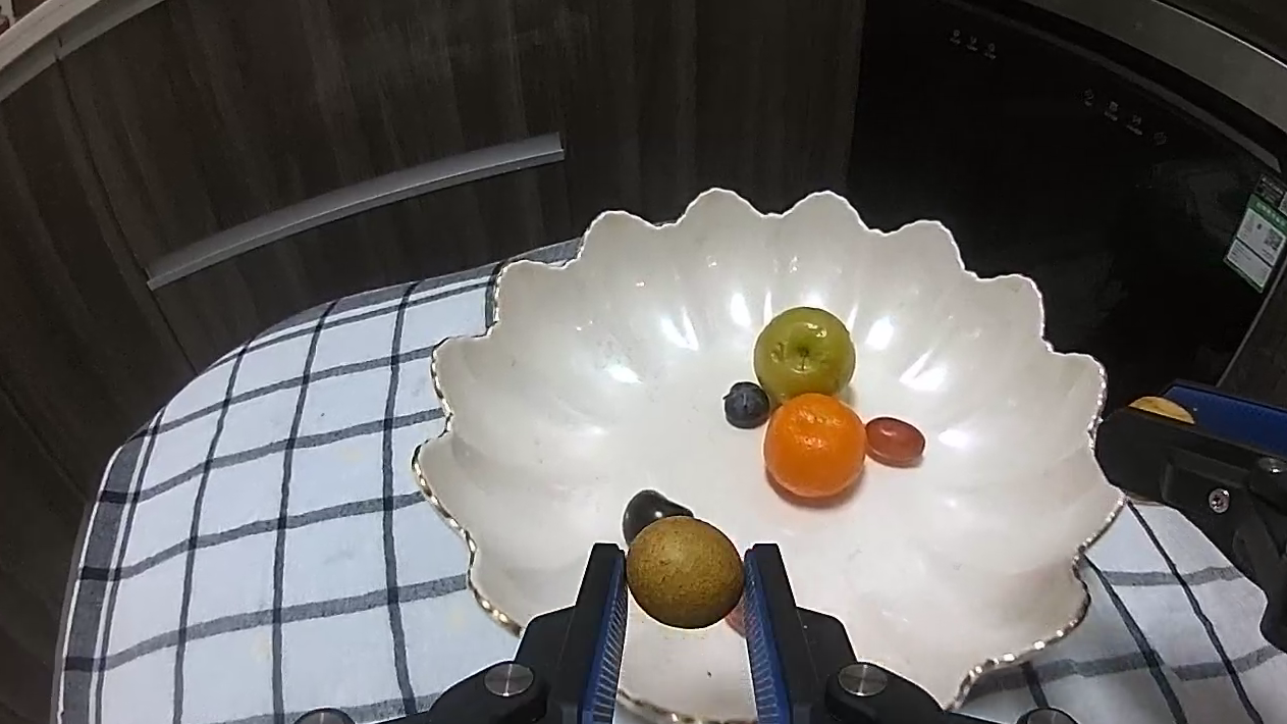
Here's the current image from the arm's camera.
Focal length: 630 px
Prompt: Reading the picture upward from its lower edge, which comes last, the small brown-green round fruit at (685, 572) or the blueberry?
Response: The blueberry

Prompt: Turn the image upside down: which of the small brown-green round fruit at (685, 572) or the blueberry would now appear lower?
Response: The blueberry

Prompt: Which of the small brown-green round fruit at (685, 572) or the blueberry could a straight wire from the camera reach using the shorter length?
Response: The small brown-green round fruit

